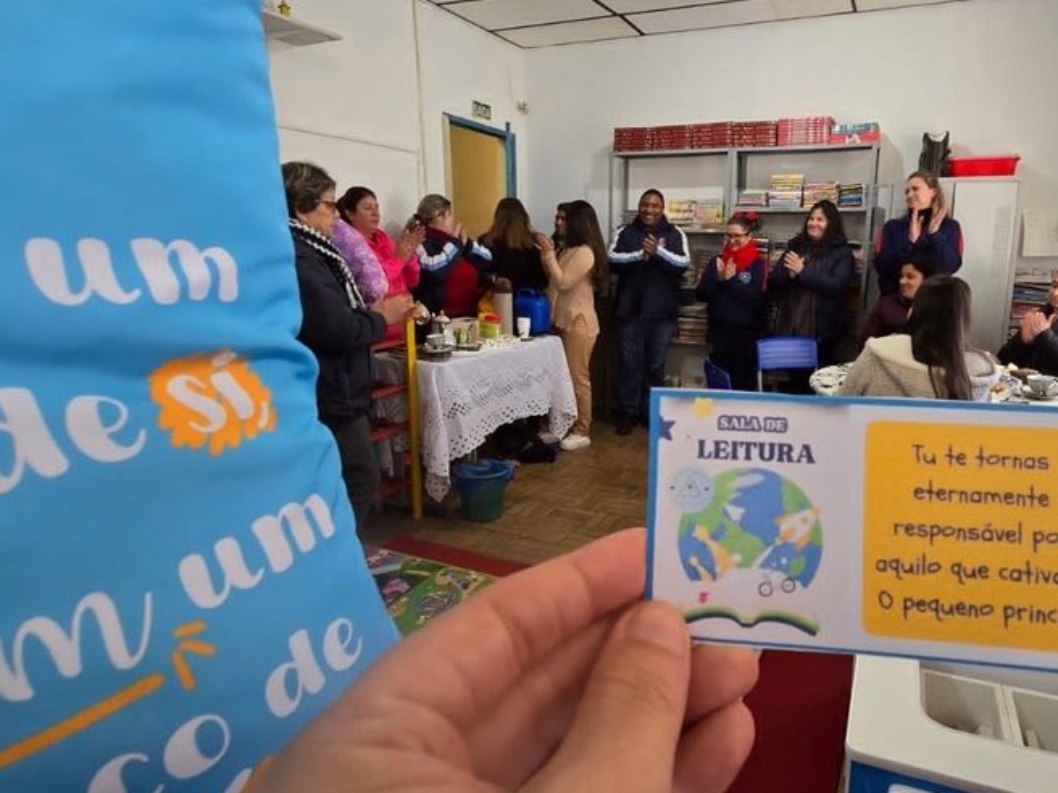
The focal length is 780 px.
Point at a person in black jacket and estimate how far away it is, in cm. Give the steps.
Pixel: (337, 329)
Opposite edges: (307, 165), (363, 524)
Span in the image = sqrt((363 - 307)**2 + (524 - 165)**2) = 363 px
Physical span ~ 140.8 cm
Depth = focal length * physical span / span in the image = 780 * 140.8 / 363 = 302.5 cm
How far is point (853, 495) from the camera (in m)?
1.159
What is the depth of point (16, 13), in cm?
97.3
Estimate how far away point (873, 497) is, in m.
1.158
